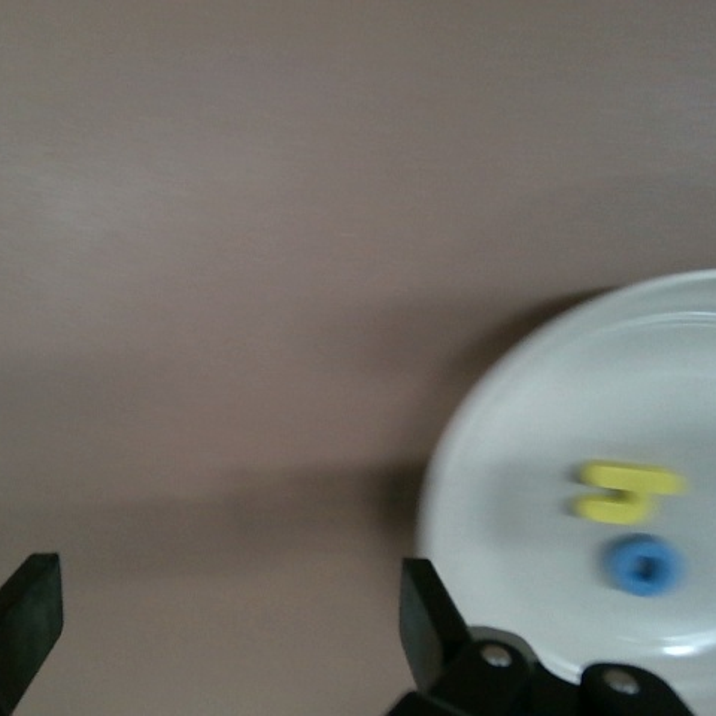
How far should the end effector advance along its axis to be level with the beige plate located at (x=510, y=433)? 0.067 m.
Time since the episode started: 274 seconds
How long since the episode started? 274 seconds
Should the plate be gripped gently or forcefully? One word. Gently
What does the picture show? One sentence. A dark gripper is over a plain brownish surface beside a white plate holding a small yellow piece and a blue ring-shaped piece.
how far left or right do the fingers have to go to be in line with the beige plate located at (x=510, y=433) Right: 0.106 m.
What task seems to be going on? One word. Sorting
